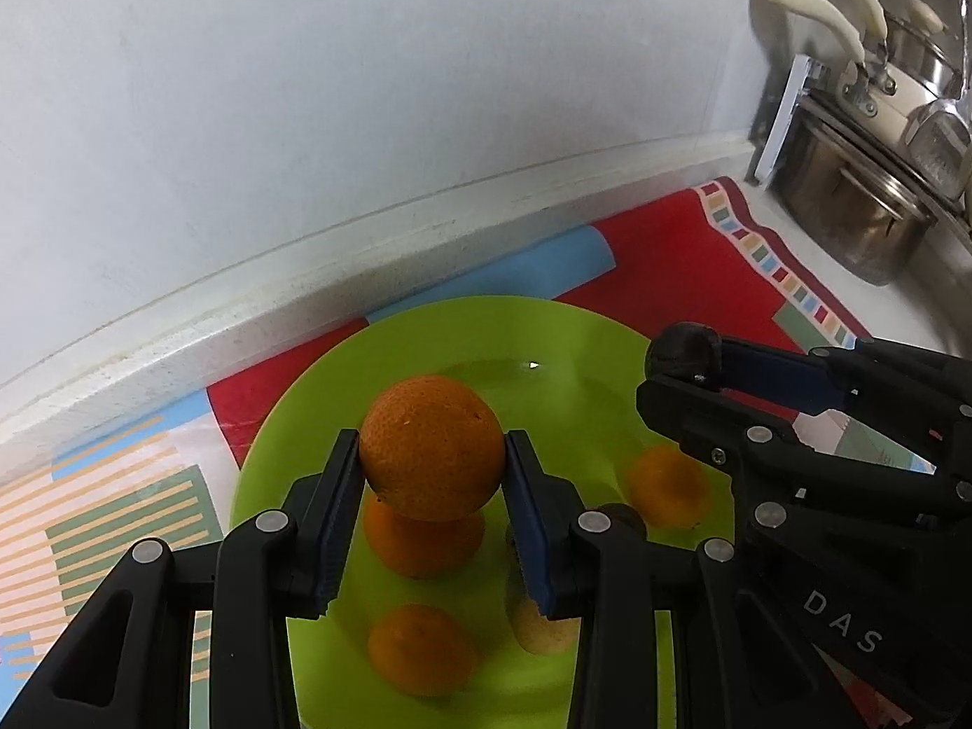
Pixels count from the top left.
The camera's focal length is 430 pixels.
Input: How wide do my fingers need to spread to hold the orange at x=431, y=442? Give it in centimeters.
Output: 3.5
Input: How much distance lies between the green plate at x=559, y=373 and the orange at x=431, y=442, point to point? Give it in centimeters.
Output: 11.5
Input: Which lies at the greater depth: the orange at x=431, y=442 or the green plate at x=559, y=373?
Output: green plate
